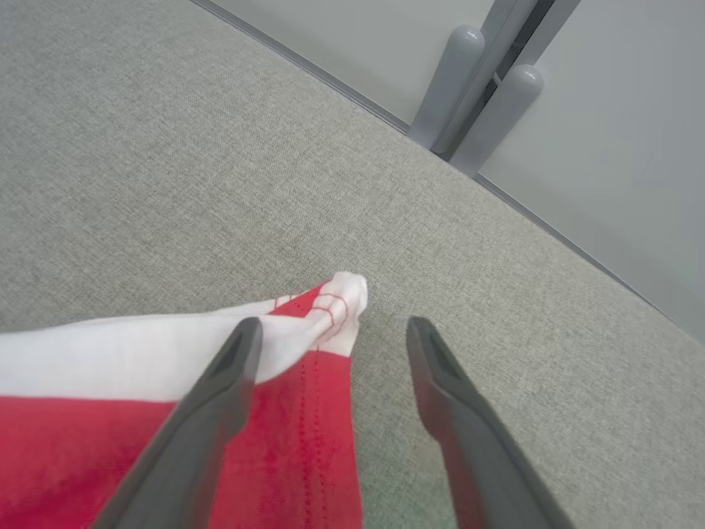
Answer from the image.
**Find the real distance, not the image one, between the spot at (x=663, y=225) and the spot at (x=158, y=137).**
Close to 512 millimeters.

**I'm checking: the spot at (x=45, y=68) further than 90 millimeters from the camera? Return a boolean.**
True

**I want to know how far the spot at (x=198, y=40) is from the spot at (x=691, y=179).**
It's about 452 millimeters.

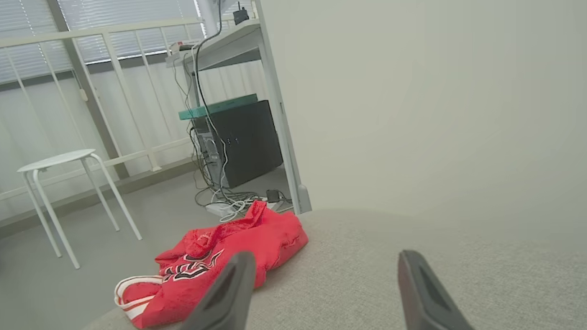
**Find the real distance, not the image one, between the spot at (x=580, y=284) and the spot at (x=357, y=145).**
Close to 694 millimeters.

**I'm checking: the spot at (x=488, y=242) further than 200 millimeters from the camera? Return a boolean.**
True

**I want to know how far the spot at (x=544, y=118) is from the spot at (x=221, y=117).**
It's about 1869 millimeters.

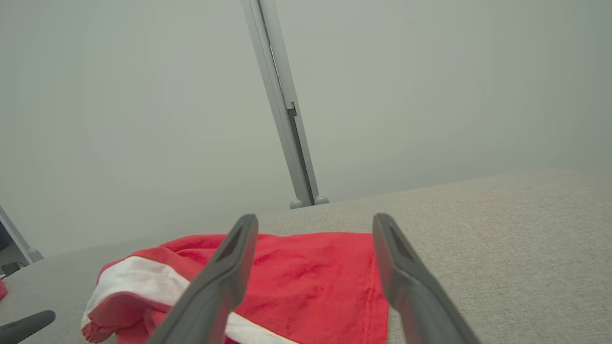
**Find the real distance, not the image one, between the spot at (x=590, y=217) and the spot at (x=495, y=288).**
Close to 159 millimeters.

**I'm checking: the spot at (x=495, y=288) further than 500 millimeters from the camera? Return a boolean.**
False

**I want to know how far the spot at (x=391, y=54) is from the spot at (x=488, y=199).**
It's about 419 millimeters.

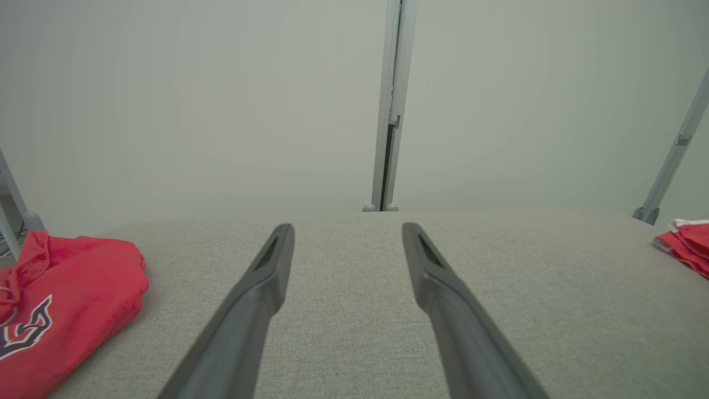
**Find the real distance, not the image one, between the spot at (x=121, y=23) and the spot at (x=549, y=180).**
Close to 1212 millimeters.

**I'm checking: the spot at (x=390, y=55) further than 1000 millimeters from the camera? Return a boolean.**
False

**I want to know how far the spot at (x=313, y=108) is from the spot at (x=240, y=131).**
It's about 195 millimeters.

